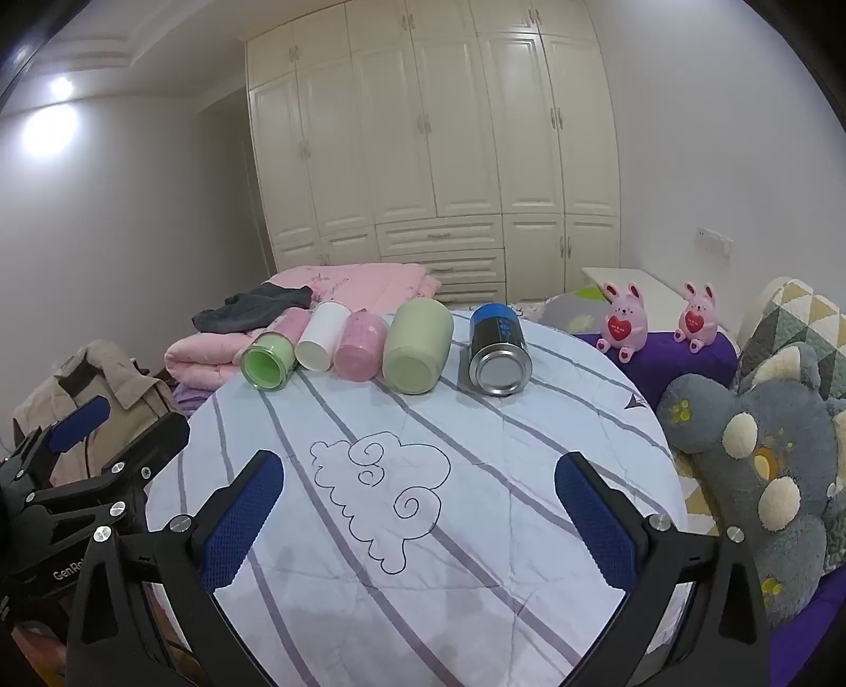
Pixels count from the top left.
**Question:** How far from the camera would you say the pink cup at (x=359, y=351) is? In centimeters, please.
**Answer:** 37.3

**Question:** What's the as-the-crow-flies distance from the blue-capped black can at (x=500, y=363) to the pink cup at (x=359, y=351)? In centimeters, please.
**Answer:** 16.0

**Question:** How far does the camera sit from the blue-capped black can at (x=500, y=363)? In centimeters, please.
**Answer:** 31.4

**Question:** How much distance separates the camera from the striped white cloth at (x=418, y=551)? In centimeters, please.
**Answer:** 19.3

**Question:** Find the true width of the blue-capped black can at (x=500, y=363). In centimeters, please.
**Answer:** 5.7

